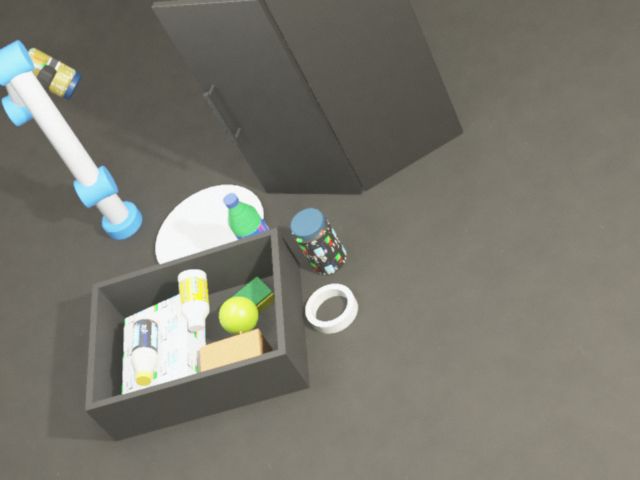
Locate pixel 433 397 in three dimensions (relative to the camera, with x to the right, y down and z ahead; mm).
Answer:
(200, 277, 2198)

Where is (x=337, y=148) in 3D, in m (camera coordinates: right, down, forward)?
(0.034, -0.179, 2.447)

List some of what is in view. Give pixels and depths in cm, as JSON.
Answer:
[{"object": "bottle", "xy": [144, 347], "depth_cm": 233.9}]

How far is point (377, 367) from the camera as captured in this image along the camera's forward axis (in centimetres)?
228.0

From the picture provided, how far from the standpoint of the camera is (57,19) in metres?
3.344

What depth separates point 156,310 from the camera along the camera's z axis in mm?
2459

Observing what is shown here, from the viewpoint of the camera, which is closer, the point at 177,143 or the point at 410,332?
the point at 410,332

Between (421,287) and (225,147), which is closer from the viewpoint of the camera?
(421,287)

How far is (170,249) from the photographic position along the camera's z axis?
2.644 m

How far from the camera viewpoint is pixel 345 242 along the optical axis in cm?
249.2

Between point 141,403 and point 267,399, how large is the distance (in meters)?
0.233

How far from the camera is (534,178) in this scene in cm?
241.6

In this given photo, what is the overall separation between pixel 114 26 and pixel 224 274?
3.357 feet

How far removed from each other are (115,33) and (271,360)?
1304mm

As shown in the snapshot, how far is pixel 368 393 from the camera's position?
7.391 ft

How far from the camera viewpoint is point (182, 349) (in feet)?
7.738

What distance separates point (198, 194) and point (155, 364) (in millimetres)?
499
